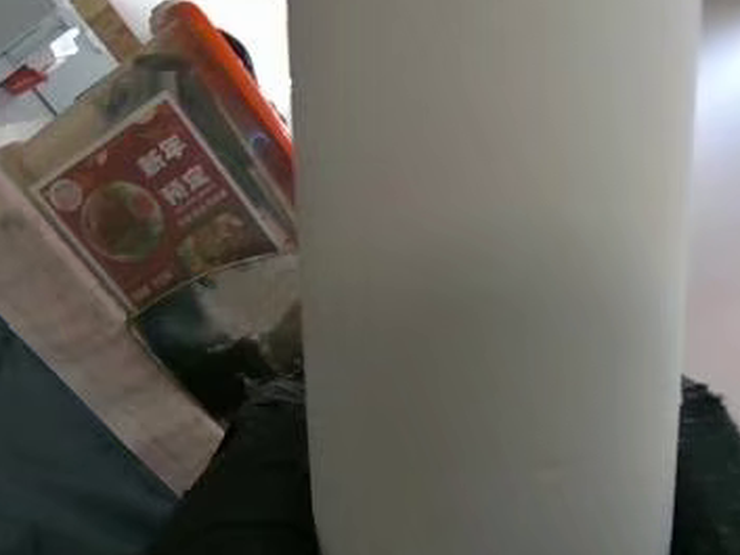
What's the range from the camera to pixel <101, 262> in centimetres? Around 100.3 cm.
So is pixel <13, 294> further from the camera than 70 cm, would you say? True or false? true
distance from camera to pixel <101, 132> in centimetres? 99.1 cm, roughly.
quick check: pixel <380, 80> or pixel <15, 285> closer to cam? Pixel <380, 80> is nearer the lens.
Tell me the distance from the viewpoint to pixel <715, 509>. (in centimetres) It's about 6.4 cm away.
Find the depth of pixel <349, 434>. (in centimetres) Close to 6.1 cm.
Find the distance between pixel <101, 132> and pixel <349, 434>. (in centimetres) Approximately 99.3 cm.
